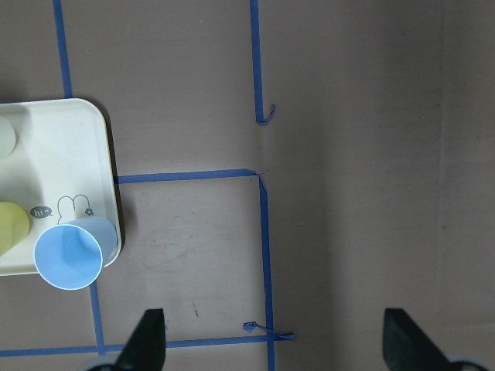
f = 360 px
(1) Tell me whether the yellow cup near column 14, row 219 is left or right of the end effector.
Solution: left
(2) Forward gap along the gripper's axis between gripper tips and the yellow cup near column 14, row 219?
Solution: approximately 27.6 centimetres
